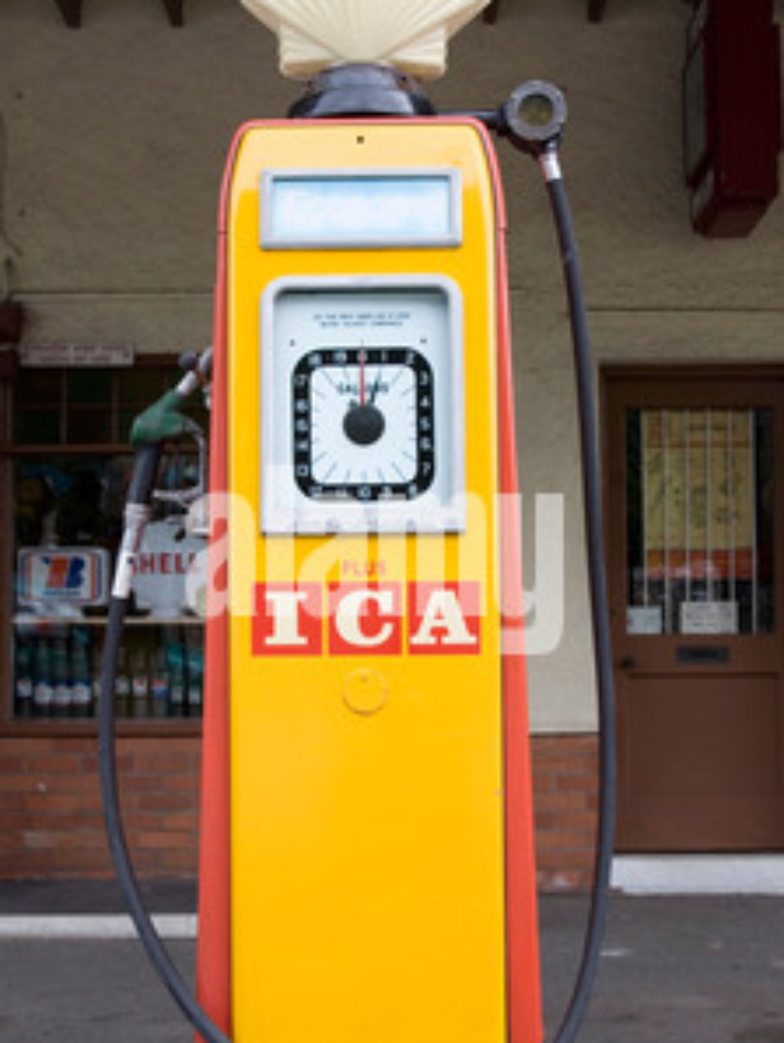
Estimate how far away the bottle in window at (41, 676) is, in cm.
702.3
